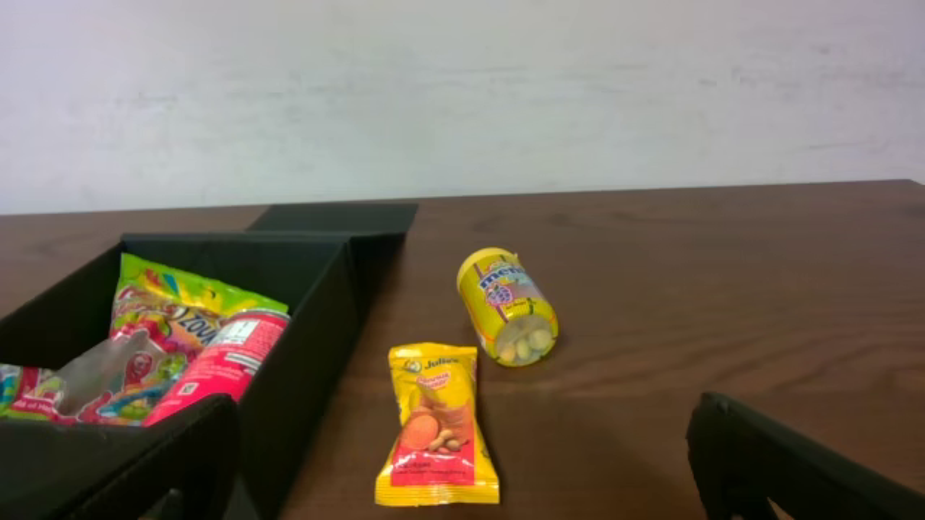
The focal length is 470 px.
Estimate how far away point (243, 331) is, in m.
0.286
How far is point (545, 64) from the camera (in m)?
0.533
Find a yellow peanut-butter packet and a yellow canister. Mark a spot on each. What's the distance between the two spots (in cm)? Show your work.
Yellow peanut-butter packet: pixel (438, 471), depth ~ 24.9 cm
Yellow canister: pixel (512, 312), depth ~ 31.2 cm
Gap across the image ~ 9.0 cm
Depth gap = 31.2 - 24.9 = 6.3 cm
Distance = sqrt(gap across the image**2 + depth gap**2) = sqrt(9.0**2 + 6.3**2) = 11.0 cm
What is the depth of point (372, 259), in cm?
48.9
